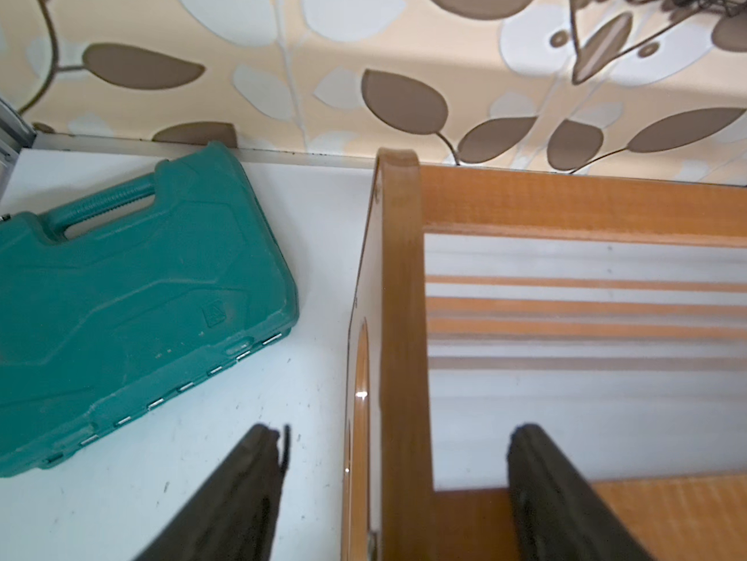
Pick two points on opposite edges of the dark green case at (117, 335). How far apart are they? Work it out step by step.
True size ≈ 19.3 cm
Opposite edges: (68, 204), (146, 411)
Size in pixels = √((146 − 68)² + (411 − 204)²) = 221 px
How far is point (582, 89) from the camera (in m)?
0.396
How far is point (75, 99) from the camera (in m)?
0.396
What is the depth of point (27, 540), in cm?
29.3
